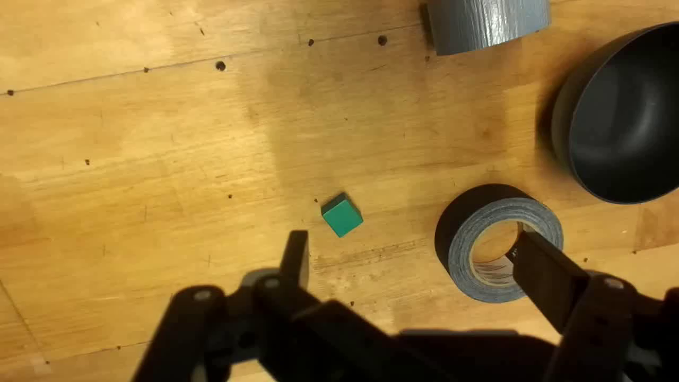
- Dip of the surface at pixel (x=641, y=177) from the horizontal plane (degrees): 69
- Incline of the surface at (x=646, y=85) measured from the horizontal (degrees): 19
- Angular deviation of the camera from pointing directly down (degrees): 20
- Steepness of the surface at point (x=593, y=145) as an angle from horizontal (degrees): 11
